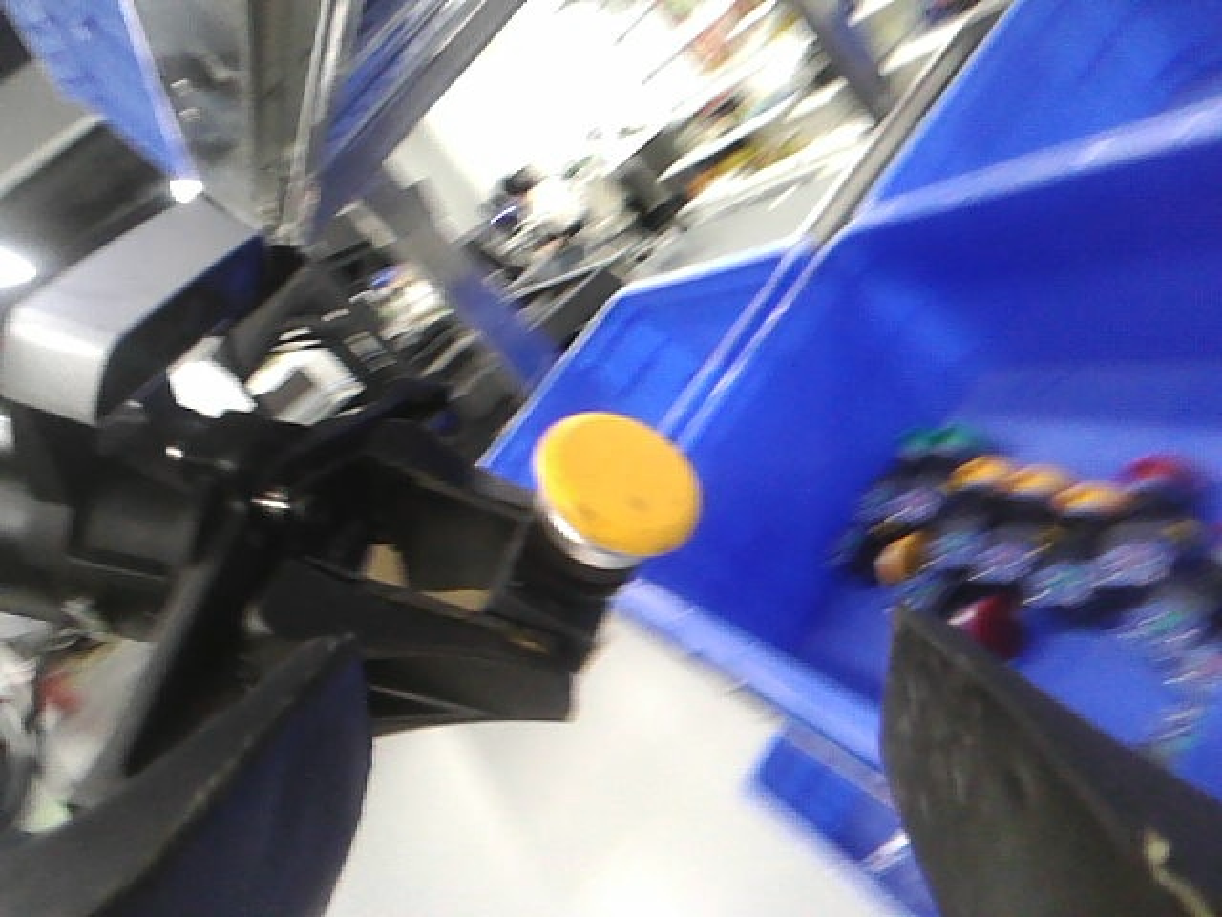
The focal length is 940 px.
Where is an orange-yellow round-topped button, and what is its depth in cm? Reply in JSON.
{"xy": [613, 476], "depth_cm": 19.9}
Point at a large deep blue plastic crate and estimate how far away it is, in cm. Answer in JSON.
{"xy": [1066, 71], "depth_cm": 73.5}
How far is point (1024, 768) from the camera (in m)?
0.082
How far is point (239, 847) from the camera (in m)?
0.081
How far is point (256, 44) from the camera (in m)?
0.382
